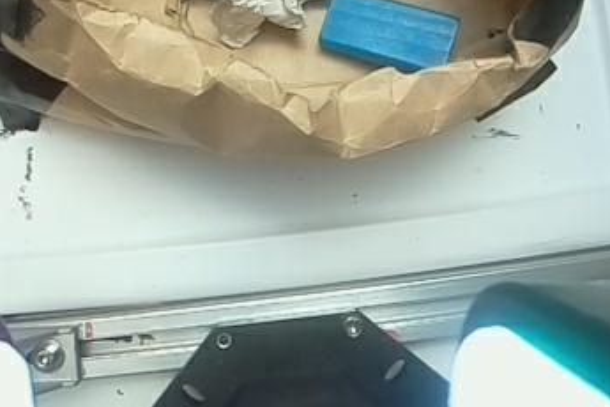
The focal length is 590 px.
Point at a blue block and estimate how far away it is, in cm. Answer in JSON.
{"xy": [391, 29], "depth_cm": 28.0}
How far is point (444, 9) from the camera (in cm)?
29.5
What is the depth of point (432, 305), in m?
0.285
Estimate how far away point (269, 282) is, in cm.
28.7
